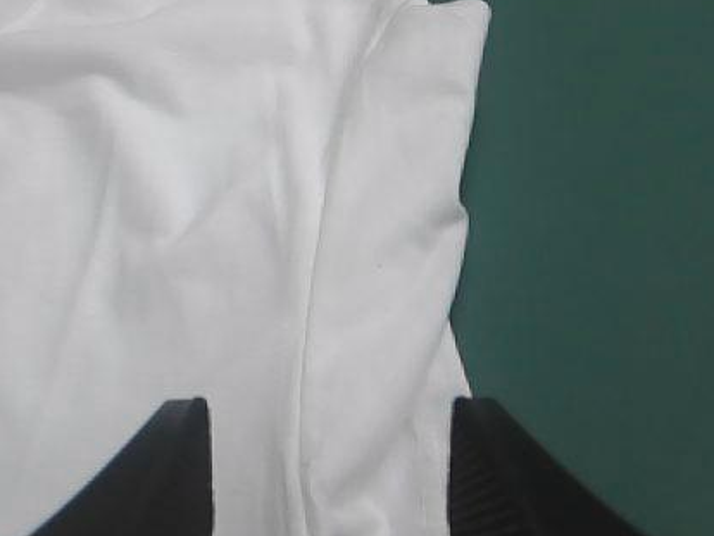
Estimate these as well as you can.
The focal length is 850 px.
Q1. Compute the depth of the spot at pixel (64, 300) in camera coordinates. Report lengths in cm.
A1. 31.9 centimetres or so.

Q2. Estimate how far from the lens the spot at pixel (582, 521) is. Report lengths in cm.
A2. About 8.7 centimetres from the camera.

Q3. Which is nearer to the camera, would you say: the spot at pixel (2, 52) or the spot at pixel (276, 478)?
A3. Going with the spot at pixel (276, 478).

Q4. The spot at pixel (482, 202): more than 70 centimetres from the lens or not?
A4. no

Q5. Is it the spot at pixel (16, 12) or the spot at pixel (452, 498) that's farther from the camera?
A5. The spot at pixel (16, 12) is farther.

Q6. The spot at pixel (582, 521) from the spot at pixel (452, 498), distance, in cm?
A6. I'd say 3.4 centimetres.

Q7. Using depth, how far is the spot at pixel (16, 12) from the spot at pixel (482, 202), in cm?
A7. About 22.2 centimetres, straight-line.

